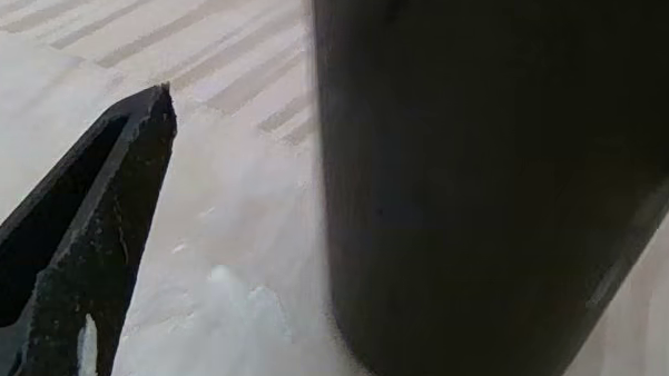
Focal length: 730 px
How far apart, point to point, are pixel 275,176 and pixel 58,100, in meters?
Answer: 0.090 meters
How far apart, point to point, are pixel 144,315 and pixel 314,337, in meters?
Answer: 0.046 meters
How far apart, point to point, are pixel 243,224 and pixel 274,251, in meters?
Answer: 0.015 meters
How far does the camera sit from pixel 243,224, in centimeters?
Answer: 22.6 centimeters
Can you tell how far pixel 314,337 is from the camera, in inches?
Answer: 7.7 inches
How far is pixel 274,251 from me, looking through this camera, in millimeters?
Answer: 217 millimeters
